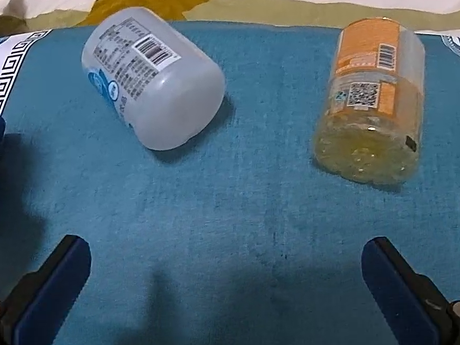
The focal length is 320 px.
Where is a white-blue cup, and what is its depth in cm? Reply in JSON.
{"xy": [152, 87], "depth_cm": 14.9}
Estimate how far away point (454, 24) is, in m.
0.427
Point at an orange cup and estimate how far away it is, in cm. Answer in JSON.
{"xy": [373, 113], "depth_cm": 13.4}
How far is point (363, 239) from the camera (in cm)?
16.5
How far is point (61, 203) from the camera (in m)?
0.189
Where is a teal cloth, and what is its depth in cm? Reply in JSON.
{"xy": [249, 210], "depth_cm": 17.8}
